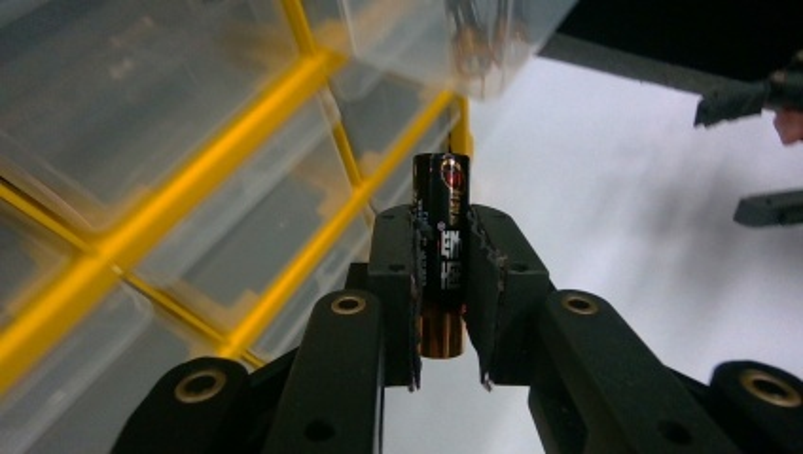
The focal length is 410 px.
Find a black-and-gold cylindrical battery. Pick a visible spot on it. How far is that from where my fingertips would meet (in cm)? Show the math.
Where the fingertips would meet: at (436, 254), depth: about 11.4 cm
Black-and-gold cylindrical battery: at (438, 167), depth: about 8.4 cm
Ahead = object depth - fingertip depth = 8.4 - 11.4 = -3.0 cm
Right of the fingertips: about -0.2 cm
Down from the fingertips: about -2.0 cm
Straight-line distance = sqrt(ahead^2 + right^2 + down^2) = sqrt((-3.0)^2 + (-0.2)^2 + (-2.0)^2) = 3.6 cm
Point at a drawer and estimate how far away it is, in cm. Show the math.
Position in the image: (222, 256)
Opposite edges: (181, 303), (330, 136)
Size in the image = sqrt((330 - 181)^2 + (303 - 136)^2) = 224 px
Real size: about 11.0 cm
Distance = focal length * real size / size in the image = 410 * 11.0 / 224 = 20.1 cm
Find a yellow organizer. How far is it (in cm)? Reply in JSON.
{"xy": [177, 131], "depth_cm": 15.4}
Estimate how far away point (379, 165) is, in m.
0.278
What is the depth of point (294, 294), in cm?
24.6
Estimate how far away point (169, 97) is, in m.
0.147
